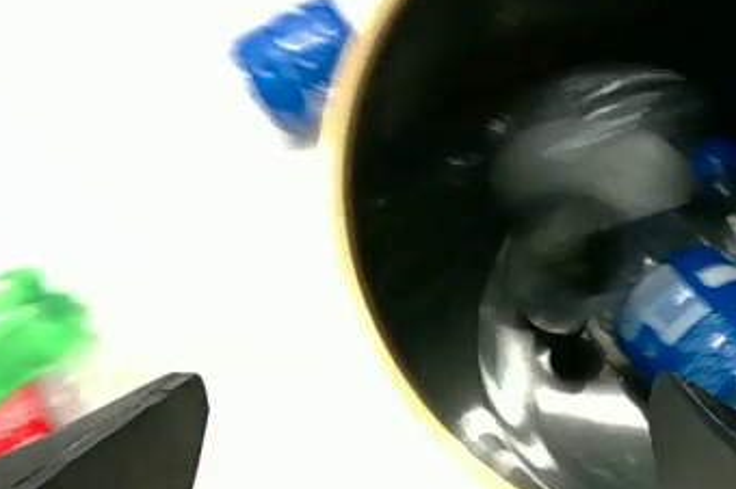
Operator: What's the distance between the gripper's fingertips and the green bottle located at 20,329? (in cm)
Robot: My estimate: 42.8 cm.
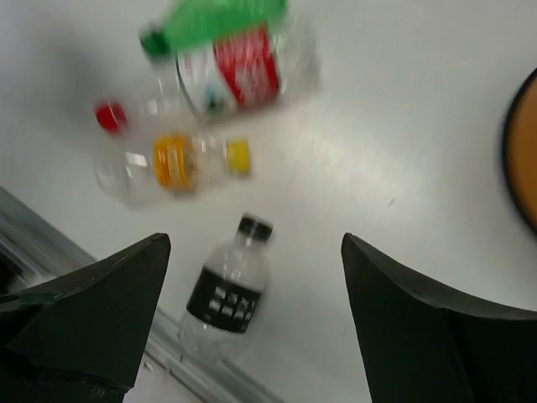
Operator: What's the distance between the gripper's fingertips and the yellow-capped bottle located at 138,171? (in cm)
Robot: My estimate: 26.9 cm.
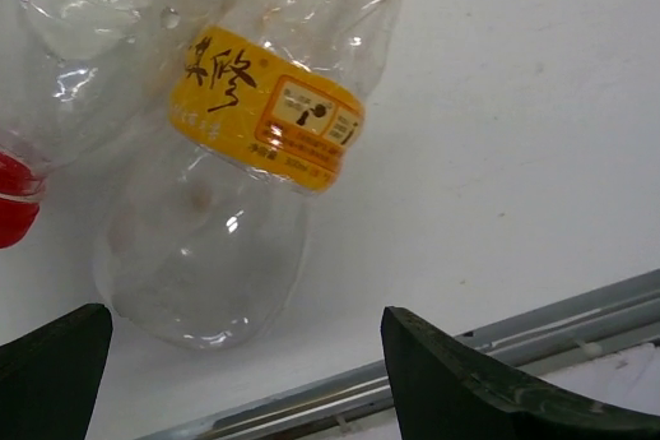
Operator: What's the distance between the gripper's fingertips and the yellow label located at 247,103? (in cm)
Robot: My estimate: 6.1 cm.
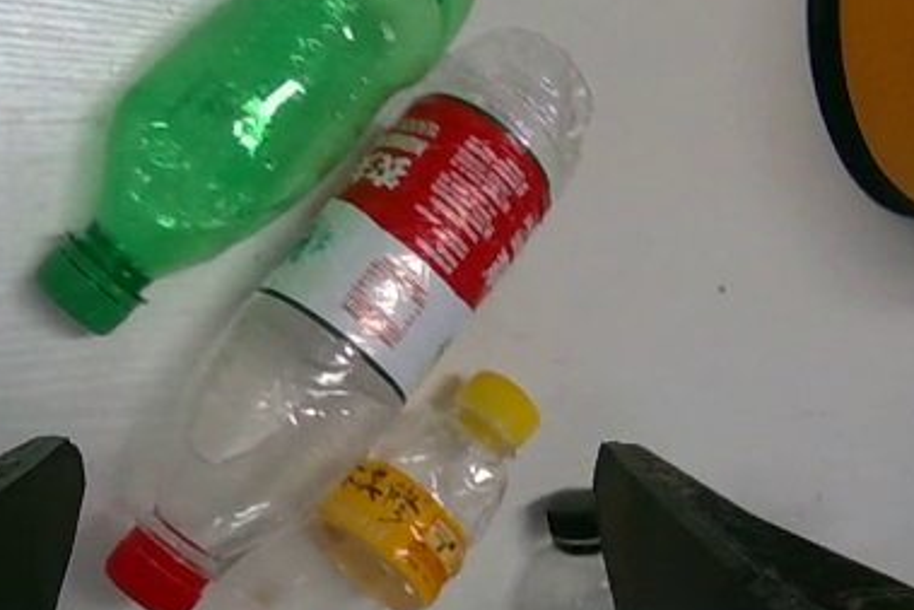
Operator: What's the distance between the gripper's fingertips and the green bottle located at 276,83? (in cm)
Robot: My estimate: 16.1 cm.
